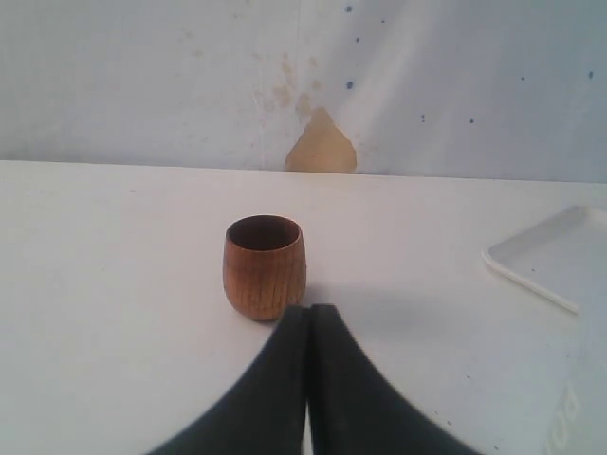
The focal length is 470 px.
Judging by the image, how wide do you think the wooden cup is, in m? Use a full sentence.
The real width of the wooden cup is roughly 0.070 m.
